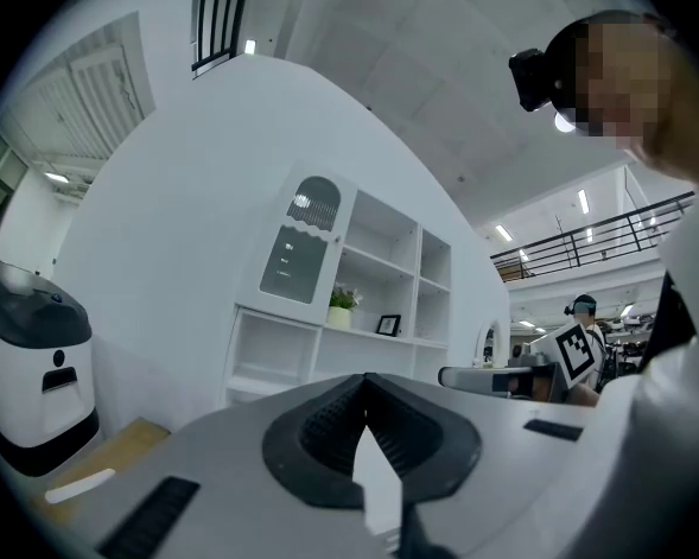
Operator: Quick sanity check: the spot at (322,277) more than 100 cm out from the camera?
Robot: no
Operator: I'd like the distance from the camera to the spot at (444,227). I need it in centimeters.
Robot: About 145.2 cm from the camera.
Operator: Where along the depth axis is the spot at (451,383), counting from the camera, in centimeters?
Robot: Looks like 16.1 cm.
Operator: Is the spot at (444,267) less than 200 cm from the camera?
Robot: yes
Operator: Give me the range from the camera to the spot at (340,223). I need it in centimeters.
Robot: The camera is 70.1 cm from the spot at (340,223).
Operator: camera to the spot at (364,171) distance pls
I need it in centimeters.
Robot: 117.7 cm or so.
